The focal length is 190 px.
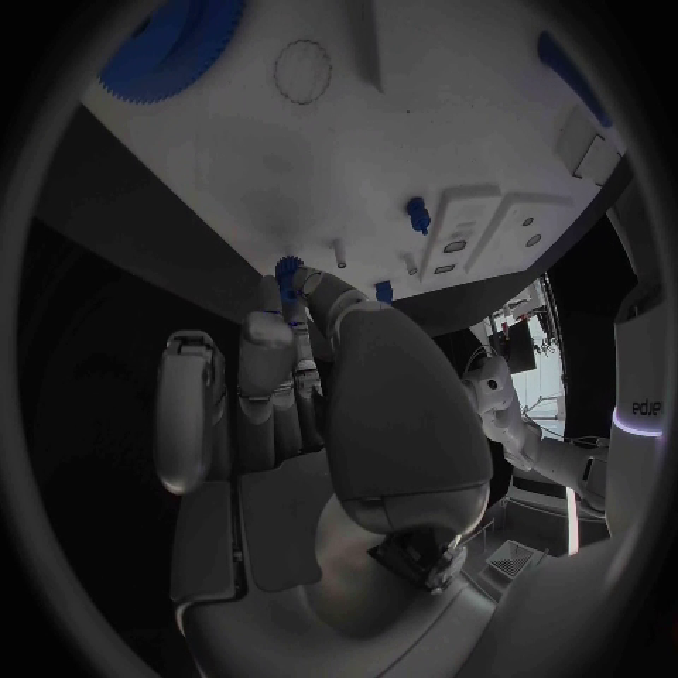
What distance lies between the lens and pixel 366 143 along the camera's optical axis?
0.079 meters

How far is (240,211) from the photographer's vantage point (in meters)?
0.102

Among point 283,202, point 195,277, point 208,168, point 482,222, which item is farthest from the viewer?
point 195,277

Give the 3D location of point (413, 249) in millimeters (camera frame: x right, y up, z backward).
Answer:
(76, 69, -166)

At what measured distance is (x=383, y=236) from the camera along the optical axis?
0.488 feet

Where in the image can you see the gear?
(168,50)

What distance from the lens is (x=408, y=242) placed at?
15.8cm

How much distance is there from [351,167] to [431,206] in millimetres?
71

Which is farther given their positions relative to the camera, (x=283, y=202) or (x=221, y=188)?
(x=283, y=202)

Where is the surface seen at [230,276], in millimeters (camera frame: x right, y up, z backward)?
(-103, 49, -167)

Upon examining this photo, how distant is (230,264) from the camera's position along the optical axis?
15.1cm

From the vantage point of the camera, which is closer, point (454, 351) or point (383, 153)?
point (383, 153)

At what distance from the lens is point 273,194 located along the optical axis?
9.8 centimetres

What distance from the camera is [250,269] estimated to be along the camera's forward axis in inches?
6.46

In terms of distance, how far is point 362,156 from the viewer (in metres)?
0.085

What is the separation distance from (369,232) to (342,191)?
0.044m

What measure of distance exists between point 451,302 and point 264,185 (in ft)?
1.195

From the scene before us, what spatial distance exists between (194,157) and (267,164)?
40 mm
